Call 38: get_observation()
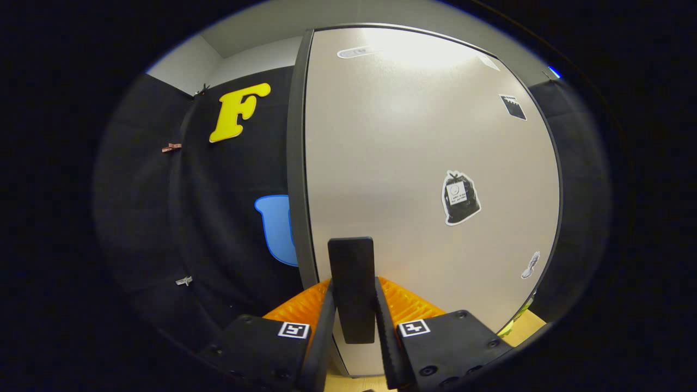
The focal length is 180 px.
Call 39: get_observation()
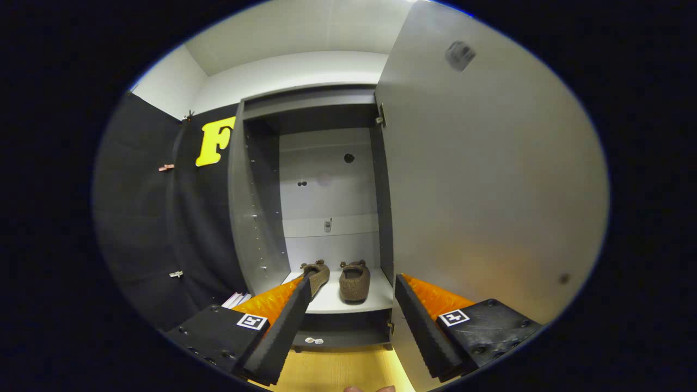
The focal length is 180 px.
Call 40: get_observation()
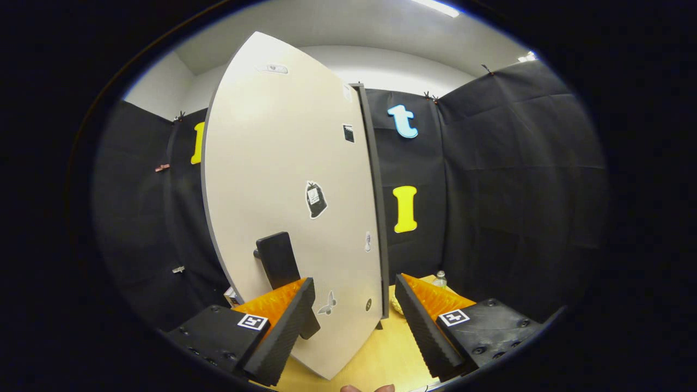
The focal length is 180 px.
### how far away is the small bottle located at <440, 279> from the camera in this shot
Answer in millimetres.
~618 mm.

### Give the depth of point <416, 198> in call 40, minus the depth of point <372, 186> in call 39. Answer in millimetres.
503 mm.

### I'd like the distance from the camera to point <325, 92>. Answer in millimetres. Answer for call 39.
~363 mm.

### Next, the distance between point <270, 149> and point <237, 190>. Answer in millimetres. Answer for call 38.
~225 mm.

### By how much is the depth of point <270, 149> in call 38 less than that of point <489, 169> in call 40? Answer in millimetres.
195 mm.

